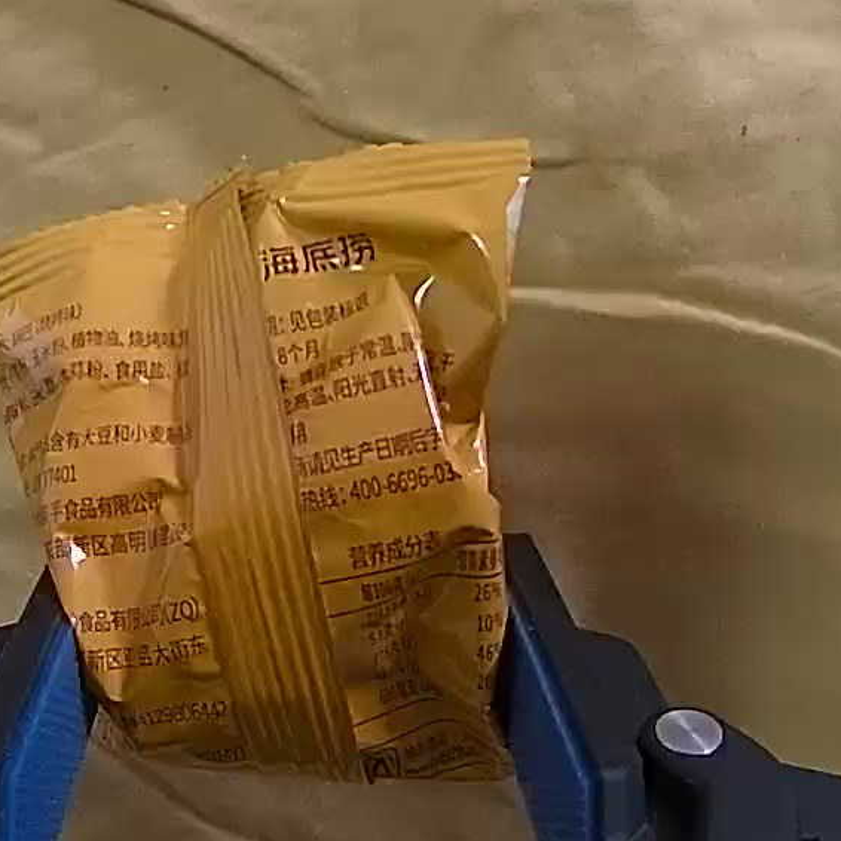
Suppose the yellow snack bag located at (238, 387) gets bumped leftward in the photo. Does that move it toward the centre?
(A) yes
(B) no
B
If the picture stays fixed, which way must the frame move to put the yellow snack bag located at (238, 387) in the centre, left or right?
(A) left
(B) right
A
